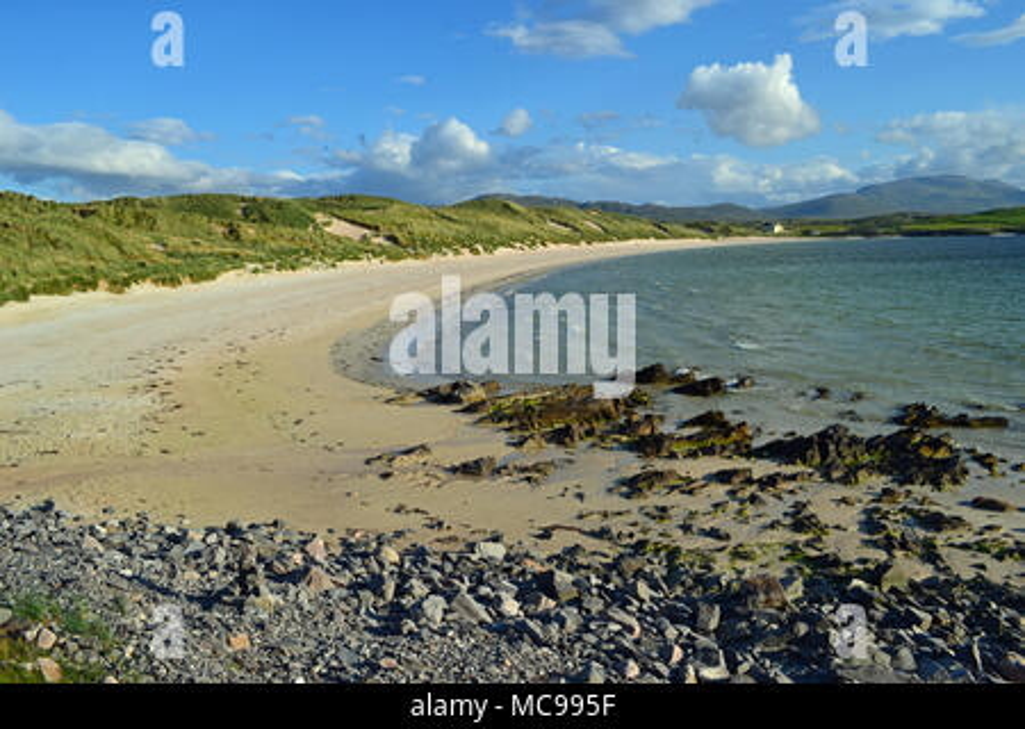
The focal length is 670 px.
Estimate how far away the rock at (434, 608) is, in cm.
562.1
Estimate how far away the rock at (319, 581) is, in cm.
601.8
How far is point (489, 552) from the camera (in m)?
7.129
